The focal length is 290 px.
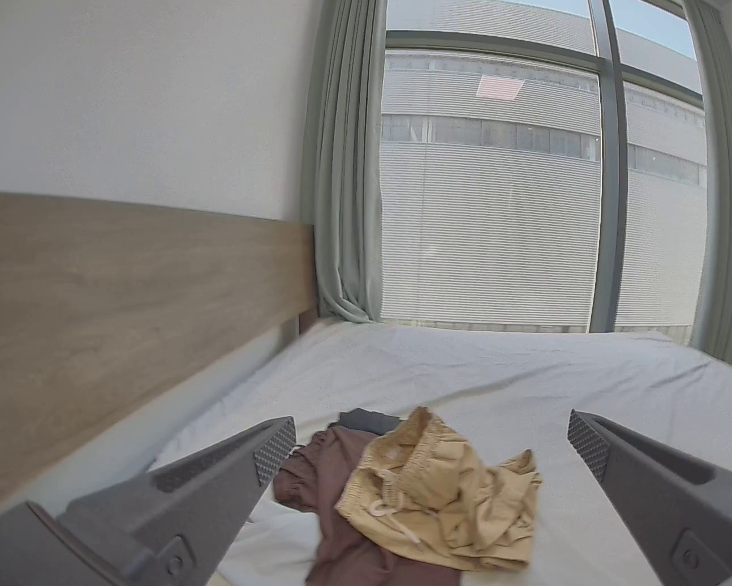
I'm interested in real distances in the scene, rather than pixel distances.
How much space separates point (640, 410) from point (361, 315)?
1.217m

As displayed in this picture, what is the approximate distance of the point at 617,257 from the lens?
1.213 metres

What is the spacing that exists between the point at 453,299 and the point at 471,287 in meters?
0.119

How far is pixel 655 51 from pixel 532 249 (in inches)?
68.41

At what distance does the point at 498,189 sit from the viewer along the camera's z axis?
4.643 ft

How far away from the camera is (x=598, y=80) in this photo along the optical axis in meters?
1.167

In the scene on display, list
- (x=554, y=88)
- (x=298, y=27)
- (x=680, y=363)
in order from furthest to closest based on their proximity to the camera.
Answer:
(x=554, y=88), (x=298, y=27), (x=680, y=363)

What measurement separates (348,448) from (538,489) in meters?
0.340

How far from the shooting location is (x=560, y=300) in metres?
1.445

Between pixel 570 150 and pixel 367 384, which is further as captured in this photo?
pixel 570 150

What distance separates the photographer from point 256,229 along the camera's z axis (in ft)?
3.145

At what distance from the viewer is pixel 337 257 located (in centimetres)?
138.6

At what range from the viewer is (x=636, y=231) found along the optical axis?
1.190 meters

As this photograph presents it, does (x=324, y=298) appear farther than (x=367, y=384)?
Yes

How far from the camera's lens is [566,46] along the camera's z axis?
1.163 metres

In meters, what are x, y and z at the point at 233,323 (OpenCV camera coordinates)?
(-0.391, 0.090, 0.850)

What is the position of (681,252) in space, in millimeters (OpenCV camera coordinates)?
(1888, -216, 1122)

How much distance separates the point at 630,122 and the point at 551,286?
114.3 cm

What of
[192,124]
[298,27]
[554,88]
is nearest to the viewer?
[192,124]

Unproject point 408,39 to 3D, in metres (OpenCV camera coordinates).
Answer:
(0.180, -1.443, 1.321)

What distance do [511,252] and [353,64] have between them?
130.2cm

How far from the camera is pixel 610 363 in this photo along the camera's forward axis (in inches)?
35.21
